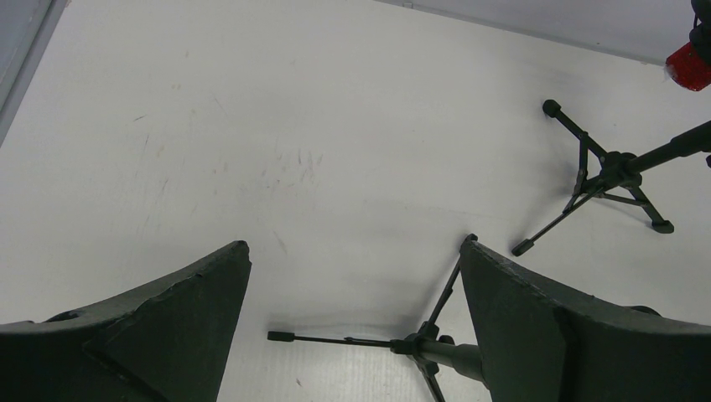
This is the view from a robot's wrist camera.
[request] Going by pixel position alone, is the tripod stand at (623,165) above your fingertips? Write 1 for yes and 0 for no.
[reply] 1.
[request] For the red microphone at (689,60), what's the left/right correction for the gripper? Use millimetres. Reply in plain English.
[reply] Relative to the jaws, the side-to-side position of the red microphone at (689,60) is 269 millimetres right.
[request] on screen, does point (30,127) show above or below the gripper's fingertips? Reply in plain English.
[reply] In the 2D image, point (30,127) is above the gripper's fingertips.
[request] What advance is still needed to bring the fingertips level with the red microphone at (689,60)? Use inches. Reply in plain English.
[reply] The remaining forward travel before the fingers are even with the red microphone at (689,60) is 7.6 inches.
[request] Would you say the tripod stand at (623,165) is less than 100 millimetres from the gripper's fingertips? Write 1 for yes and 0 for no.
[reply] 0
